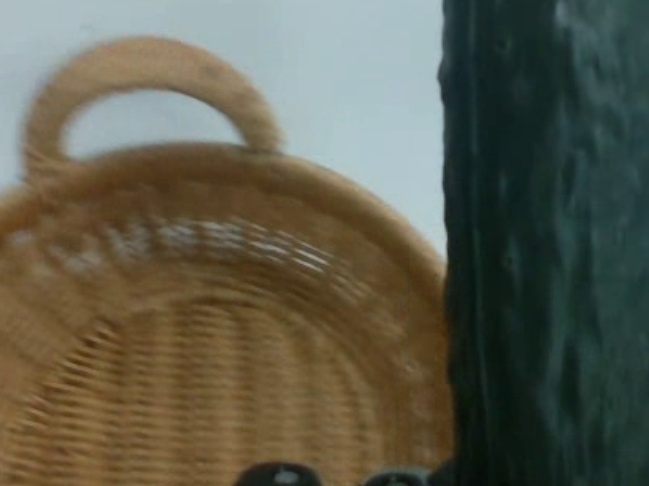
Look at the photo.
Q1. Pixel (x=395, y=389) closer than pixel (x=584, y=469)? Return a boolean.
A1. False

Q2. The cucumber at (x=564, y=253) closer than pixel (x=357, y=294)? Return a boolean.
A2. True

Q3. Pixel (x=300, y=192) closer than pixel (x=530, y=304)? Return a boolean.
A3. False

